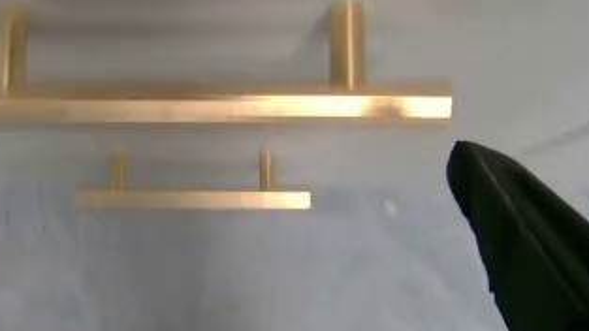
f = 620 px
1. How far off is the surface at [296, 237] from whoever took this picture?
Looks like 24.0in.
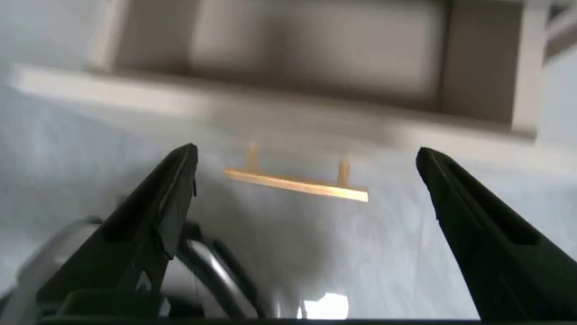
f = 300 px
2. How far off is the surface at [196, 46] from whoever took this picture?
Looks like 16.4in.
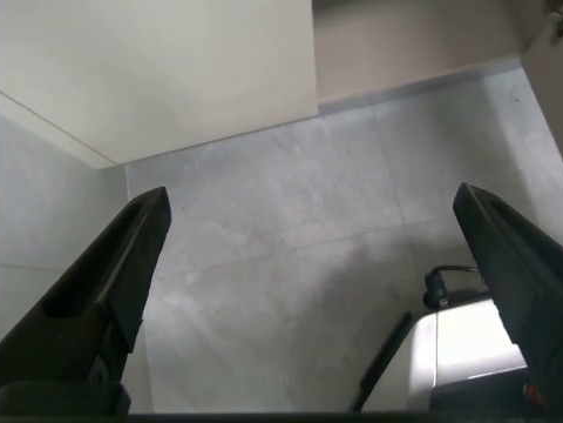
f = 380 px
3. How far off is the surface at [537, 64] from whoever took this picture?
Looks like 24.6in.
